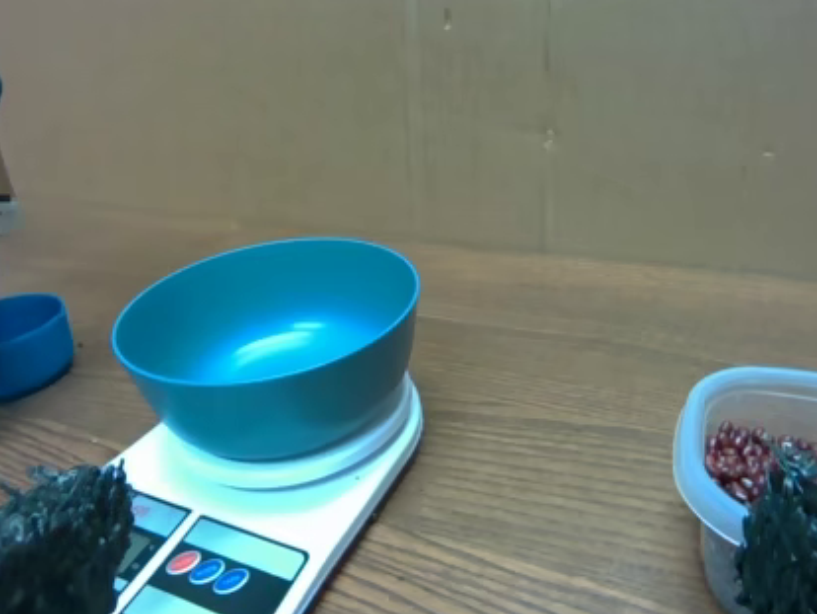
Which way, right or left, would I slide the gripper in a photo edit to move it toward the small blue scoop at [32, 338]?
Left
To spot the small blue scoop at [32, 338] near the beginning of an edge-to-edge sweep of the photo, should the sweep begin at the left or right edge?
Left
